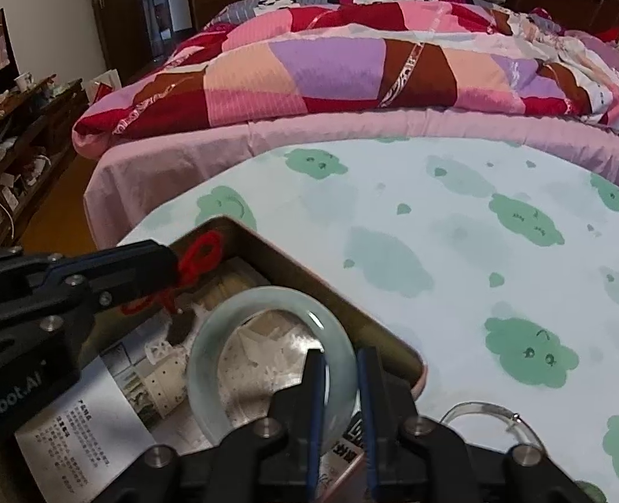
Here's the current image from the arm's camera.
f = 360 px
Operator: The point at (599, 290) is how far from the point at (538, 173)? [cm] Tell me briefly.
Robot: That's roughly 14 centimeters.
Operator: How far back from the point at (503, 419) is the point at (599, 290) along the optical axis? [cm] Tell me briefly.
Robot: Around 4 centimeters deeper.
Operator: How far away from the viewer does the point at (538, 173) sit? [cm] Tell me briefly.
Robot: 29 centimeters from the camera.
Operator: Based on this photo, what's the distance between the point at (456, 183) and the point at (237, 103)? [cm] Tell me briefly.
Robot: 56 centimeters
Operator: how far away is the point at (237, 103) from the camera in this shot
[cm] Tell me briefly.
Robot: It's roughly 70 centimeters from the lens.
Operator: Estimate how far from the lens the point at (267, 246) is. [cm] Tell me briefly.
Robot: Approximately 19 centimeters.
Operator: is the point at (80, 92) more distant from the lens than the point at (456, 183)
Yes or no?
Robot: Yes.
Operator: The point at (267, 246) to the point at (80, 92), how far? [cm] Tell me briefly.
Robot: It comes to 233 centimeters.
